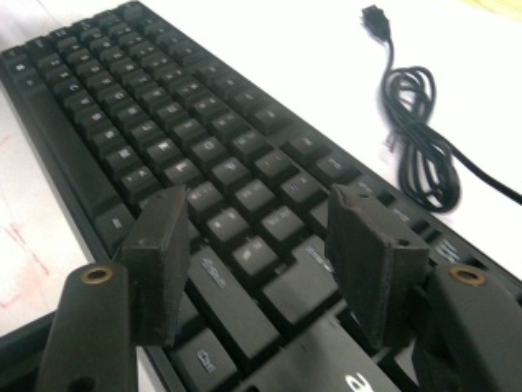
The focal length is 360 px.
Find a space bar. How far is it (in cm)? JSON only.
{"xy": [94, 191], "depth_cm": 17.4}
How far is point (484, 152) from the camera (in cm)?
20.4
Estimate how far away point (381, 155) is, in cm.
20.5
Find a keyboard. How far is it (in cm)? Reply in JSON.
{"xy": [145, 119], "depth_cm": 20.3}
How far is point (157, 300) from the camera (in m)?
0.074
